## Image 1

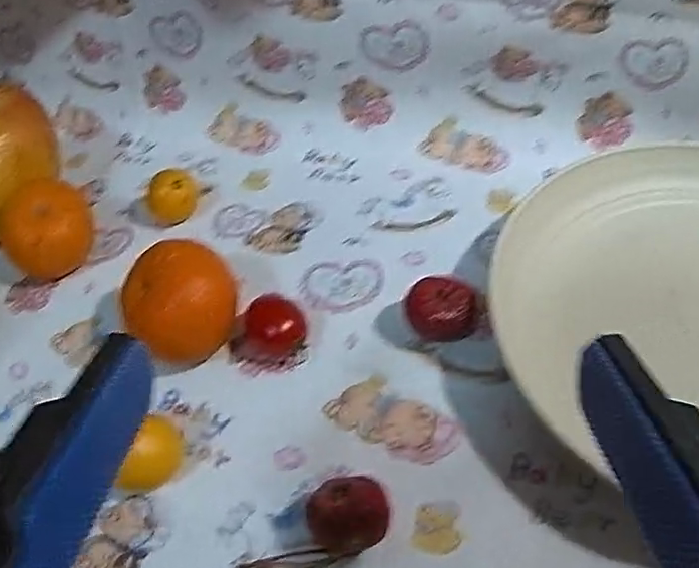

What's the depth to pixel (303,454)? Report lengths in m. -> Around 0.213 m
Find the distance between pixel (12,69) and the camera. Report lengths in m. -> Around 0.370 m
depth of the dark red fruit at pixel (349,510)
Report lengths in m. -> Around 0.175 m
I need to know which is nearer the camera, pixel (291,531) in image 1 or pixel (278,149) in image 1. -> Pixel (291,531) in image 1
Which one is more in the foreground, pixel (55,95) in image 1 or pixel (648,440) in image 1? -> Pixel (648,440) in image 1
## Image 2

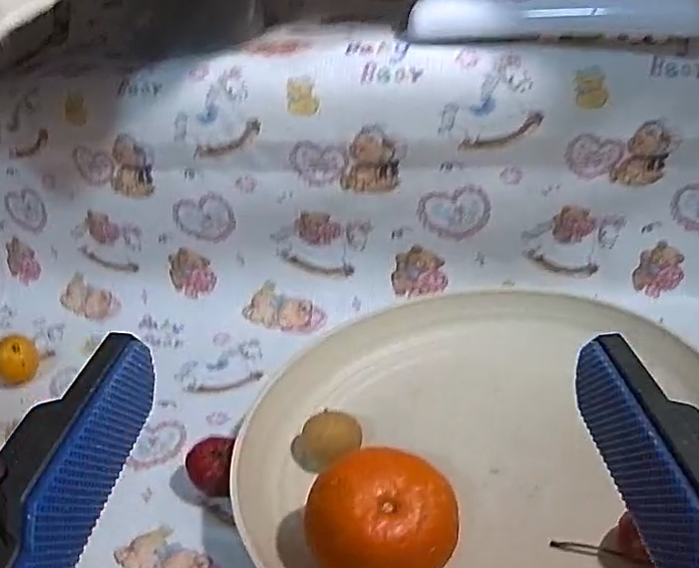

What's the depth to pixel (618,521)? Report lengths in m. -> Around 0.199 m
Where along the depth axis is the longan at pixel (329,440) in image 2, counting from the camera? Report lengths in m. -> Around 0.236 m
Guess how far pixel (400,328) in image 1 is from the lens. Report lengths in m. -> Around 0.249 m
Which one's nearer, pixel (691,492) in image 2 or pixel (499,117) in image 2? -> Pixel (691,492) in image 2
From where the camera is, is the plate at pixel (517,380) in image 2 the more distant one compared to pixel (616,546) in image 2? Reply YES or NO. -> YES
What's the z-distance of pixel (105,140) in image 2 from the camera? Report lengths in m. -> Around 0.308 m
